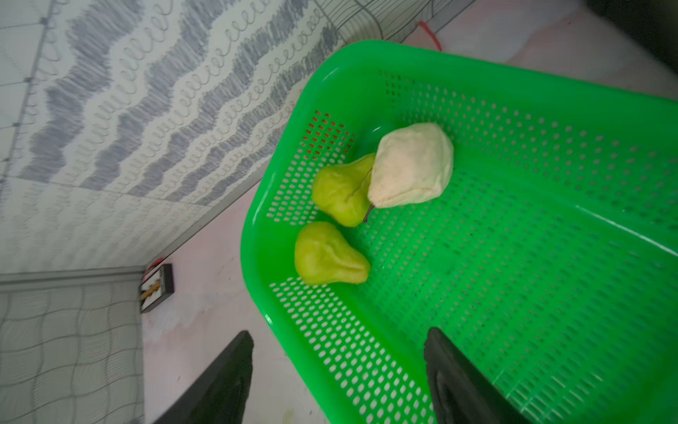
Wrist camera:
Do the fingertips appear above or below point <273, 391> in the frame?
Above.
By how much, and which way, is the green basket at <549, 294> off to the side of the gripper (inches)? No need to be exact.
Right 7 in.
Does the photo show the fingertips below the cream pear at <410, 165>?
Yes.
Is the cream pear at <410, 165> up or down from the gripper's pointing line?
Up.
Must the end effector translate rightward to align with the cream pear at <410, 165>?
Yes.
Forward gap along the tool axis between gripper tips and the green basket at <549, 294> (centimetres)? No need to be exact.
About 8 cm.
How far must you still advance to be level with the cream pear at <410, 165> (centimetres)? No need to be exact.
About 14 cm.
